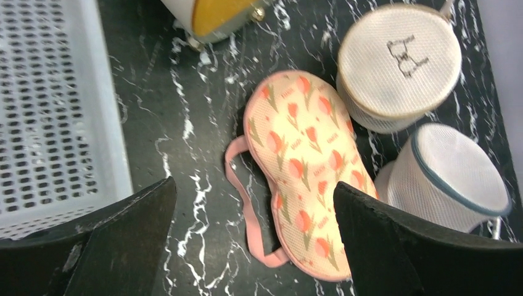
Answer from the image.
How far to the side of the end effector does the bag at pixel column 298, row 142 lie in cm? Tell me briefly. -> From here, 5.9 cm right.
What is the distance between the camera and the bag at pixel column 298, row 142 in cm? Tell me briefly. -> Maybe 37.1 cm.
